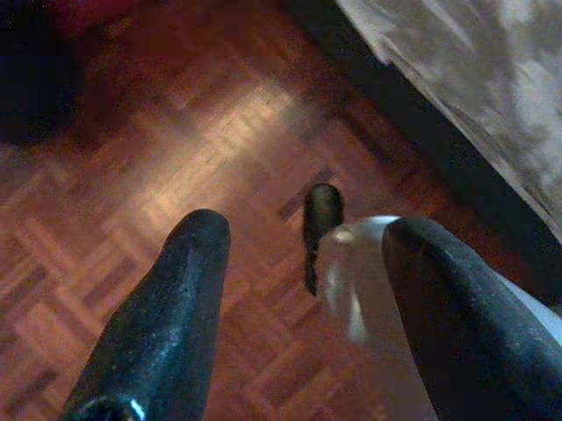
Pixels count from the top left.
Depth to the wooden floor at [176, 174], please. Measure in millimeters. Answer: I'd say 635 millimeters.
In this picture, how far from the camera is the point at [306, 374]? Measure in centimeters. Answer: 65.4 centimeters, roughly.
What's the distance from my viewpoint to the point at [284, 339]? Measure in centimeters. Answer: Its depth is about 65.0 centimeters.
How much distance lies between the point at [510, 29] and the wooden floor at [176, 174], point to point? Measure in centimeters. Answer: Approximately 51.8 centimeters.
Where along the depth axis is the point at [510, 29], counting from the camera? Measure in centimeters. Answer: Around 28.9 centimeters.
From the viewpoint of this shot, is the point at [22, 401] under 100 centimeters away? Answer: yes
